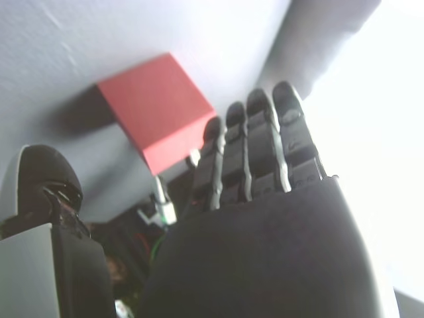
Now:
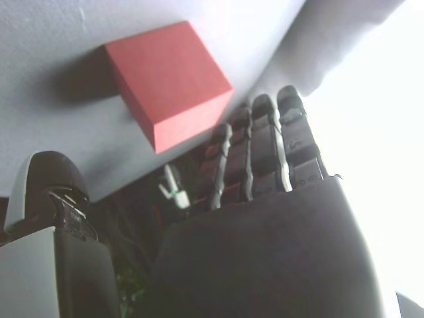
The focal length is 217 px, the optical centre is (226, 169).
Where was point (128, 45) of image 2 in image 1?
[116, 81]
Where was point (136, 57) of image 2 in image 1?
[124, 91]
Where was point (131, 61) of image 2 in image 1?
[120, 95]
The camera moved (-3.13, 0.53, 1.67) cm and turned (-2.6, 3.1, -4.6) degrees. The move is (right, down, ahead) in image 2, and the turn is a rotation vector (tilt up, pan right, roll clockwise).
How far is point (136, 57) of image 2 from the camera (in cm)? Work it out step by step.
In image 1: (124, 91)
Lens distortion: small
Without the rotation = (124, 91) rotated by (2.6, -3.1, 4.6) degrees = (115, 69)
Shift in x = 115 - 136 = -21 px
Pixels from centre = 115 - 226 = -111 px
Depth = (focal length · move right - pixels from centre · move ahead) / shift = (217 · (-3.13) - (-111) · 1.67) / (-21) = (-679.21 - (-185.37)) / (-21) = -493.84 / (-21) = 23.5 cm
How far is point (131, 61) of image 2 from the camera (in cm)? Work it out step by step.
In image 1: (120, 95)
Lens distortion: small
Without the rotation = (120, 95) rotated by (2.6, -3.1, 4.6) degrees = (110, 72)
Shift in x = 110 - 131 = -21 px
Pixels from centre = 110 - 226 = -116 px
Depth = (focal length · move right - pixels from centre · move ahead) / shift = (217 · (-3.13) - (-116) · 1.67) / (-21) = (-679.21 - (-193.72)) / (-21) = -485.49 / (-21) = 23.1 cm
